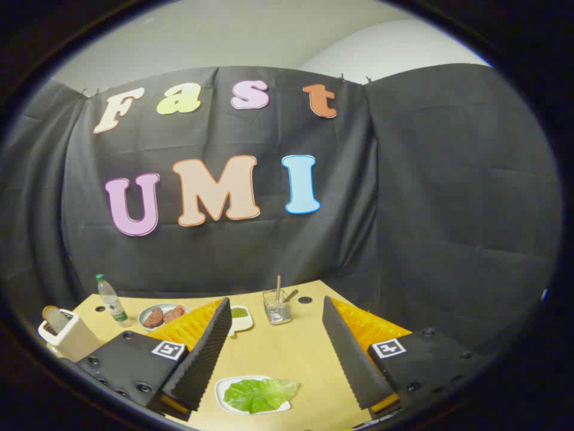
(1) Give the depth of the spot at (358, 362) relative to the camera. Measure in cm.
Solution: 6 centimetres
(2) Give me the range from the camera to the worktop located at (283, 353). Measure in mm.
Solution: 405 millimetres
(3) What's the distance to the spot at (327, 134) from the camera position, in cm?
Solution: 103 centimetres
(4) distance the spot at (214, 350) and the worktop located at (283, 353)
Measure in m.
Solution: 0.47 metres
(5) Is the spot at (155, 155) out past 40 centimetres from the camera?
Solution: Yep
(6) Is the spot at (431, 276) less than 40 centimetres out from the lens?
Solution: Nope
